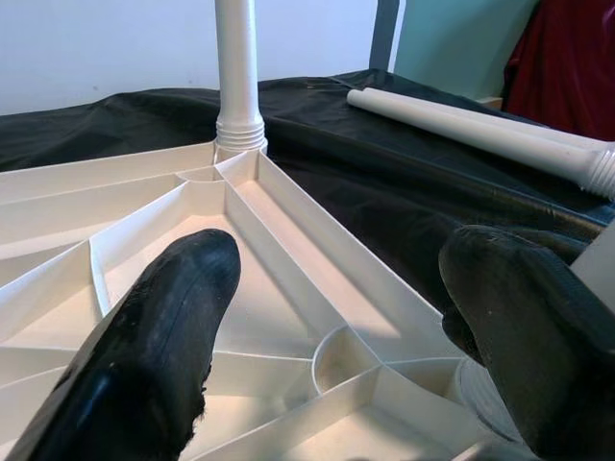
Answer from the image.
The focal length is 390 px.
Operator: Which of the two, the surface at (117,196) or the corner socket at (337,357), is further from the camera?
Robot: the surface at (117,196)
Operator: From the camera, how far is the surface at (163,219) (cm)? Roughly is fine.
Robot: 29cm
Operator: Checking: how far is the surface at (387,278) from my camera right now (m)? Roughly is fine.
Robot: 0.23m
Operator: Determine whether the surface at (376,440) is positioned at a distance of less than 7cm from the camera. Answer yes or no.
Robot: no
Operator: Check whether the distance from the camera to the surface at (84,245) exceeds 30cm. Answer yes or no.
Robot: no
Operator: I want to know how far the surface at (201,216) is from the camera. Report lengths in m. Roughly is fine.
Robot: 0.31m
